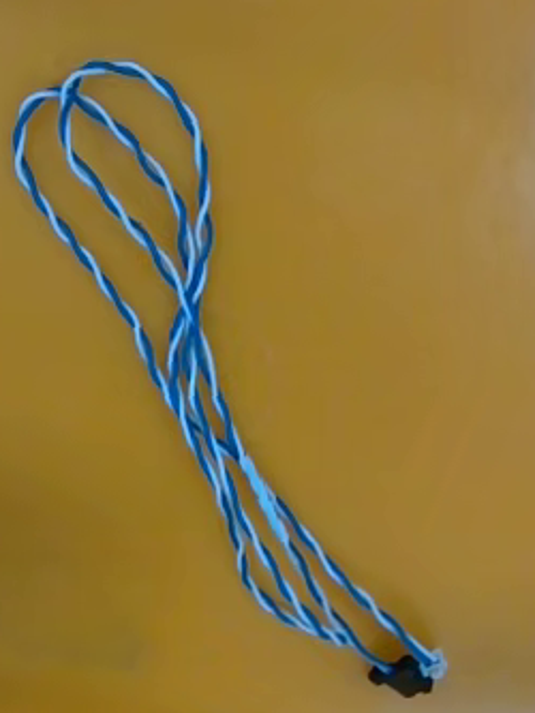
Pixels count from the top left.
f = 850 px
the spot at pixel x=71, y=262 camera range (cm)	17.3
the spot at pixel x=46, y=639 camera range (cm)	19.3
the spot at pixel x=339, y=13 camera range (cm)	16.4
